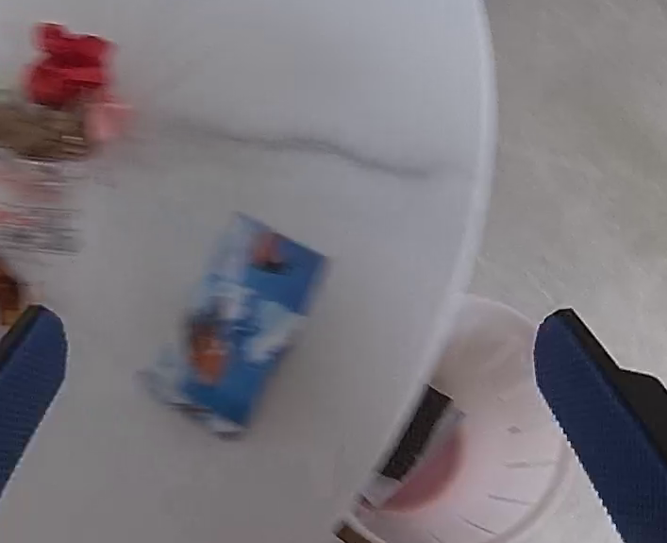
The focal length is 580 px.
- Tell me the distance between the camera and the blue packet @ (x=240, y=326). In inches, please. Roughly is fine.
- 10 inches
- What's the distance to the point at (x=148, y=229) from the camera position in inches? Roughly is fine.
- 12 inches
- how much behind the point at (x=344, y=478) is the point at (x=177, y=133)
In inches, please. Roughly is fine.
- 2 inches
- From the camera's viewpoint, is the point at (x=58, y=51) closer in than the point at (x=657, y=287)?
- yes
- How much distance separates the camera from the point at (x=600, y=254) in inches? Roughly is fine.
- 47 inches
